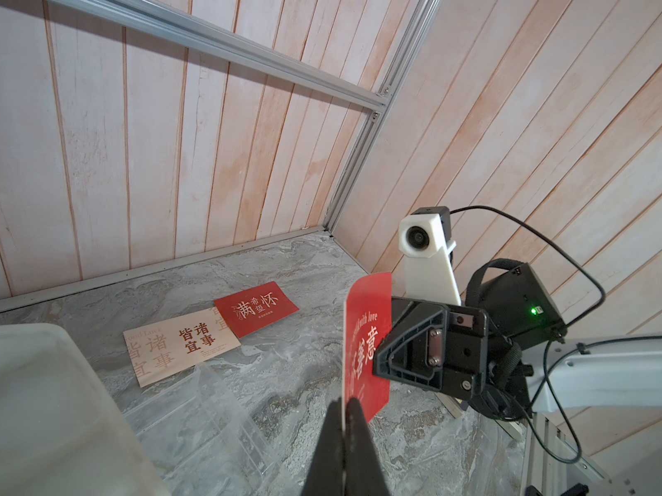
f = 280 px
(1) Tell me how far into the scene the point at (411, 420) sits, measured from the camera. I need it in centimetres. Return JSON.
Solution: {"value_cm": 49.8}
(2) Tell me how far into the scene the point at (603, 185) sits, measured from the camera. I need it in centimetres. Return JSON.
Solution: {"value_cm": 51.4}
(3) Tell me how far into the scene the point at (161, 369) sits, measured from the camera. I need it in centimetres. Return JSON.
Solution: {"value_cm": 40.3}
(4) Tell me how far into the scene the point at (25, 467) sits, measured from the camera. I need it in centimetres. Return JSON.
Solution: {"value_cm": 15.4}
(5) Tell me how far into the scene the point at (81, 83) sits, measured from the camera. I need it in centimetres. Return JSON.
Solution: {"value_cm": 35.1}
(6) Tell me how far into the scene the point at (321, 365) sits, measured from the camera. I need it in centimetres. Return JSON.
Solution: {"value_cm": 50.6}
